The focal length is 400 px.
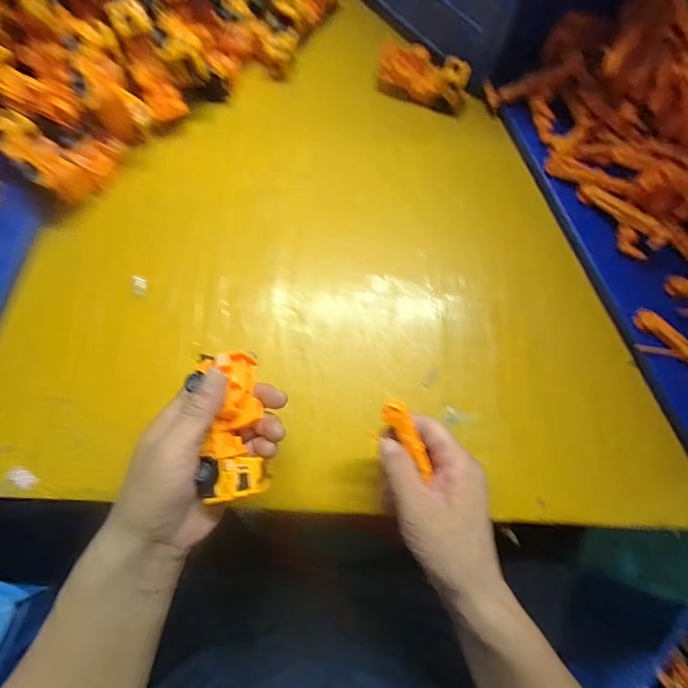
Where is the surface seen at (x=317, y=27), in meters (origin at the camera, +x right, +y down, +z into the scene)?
(-0.034, -0.404, 0.512)

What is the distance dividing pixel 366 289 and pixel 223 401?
20.5 centimetres

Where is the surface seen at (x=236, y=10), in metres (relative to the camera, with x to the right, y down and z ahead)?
(-0.128, -0.400, 0.480)

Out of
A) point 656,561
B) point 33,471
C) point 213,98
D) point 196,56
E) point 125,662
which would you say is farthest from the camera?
point 656,561

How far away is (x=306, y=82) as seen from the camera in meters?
0.494

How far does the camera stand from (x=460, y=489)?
0.279 metres

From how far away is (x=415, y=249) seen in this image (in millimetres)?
439

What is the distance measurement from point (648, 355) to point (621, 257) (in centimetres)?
11.3

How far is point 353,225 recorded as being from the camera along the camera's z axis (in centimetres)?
44.4

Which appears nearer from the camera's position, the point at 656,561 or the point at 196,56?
the point at 196,56

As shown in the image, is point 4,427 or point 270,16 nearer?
point 4,427

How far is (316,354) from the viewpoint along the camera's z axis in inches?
15.57

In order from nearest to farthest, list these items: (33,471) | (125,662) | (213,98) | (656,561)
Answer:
(125,662)
(33,471)
(213,98)
(656,561)

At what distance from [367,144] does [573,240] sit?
0.852 ft

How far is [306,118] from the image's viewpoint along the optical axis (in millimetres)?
480

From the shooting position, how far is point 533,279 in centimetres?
42.4

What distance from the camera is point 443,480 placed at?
0.939 ft

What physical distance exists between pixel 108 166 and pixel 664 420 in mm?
621

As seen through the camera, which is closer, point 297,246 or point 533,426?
point 533,426

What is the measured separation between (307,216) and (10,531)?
1.919ft

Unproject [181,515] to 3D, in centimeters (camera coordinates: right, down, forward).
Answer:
(-10.9, 11.6, 26.6)

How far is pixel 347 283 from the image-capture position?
418mm

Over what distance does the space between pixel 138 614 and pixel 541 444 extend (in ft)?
1.180
